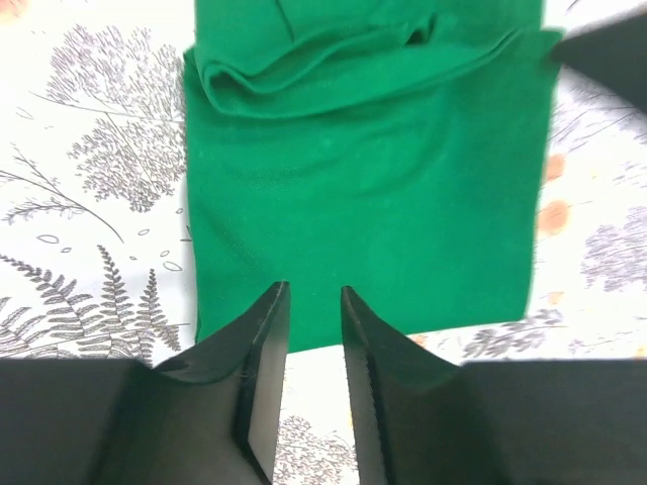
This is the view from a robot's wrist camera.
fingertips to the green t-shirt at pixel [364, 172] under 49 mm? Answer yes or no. No.
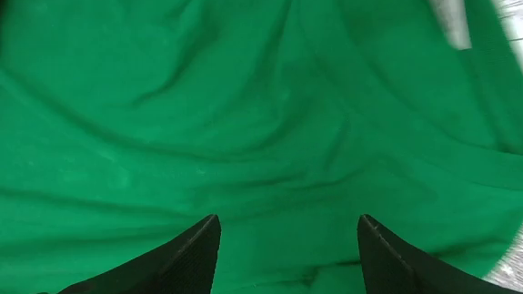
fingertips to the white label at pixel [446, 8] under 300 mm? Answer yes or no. Yes.
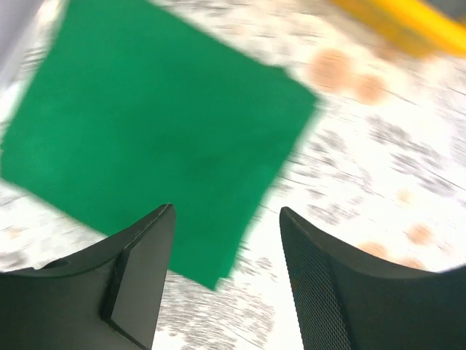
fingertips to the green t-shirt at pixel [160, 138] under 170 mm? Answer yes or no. Yes.
